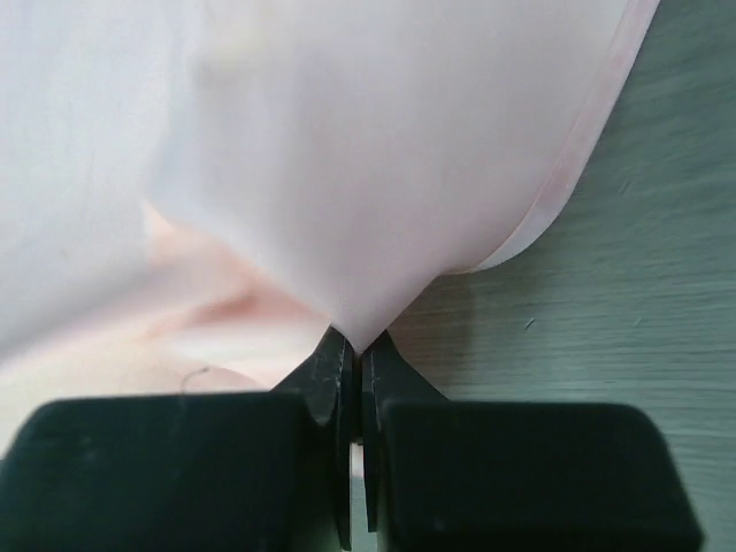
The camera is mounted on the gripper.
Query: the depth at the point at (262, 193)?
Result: 0.222m
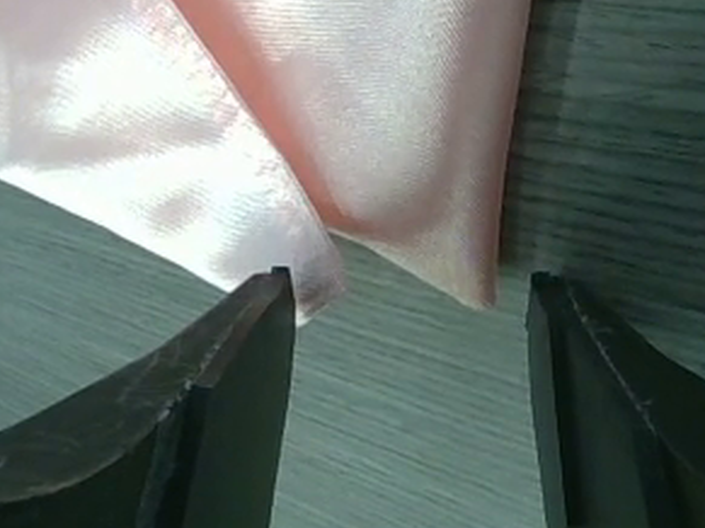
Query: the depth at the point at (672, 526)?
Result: 0.073m
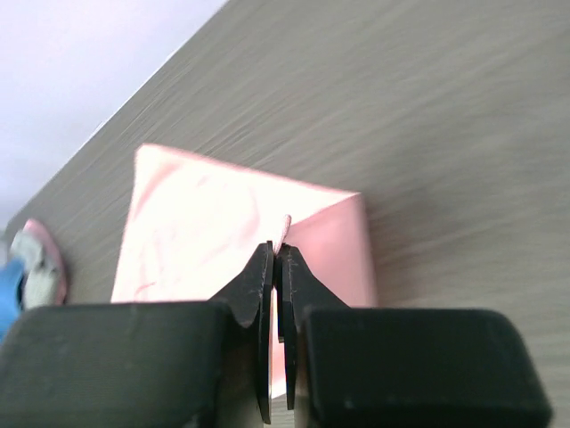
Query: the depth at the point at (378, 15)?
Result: 0.279m
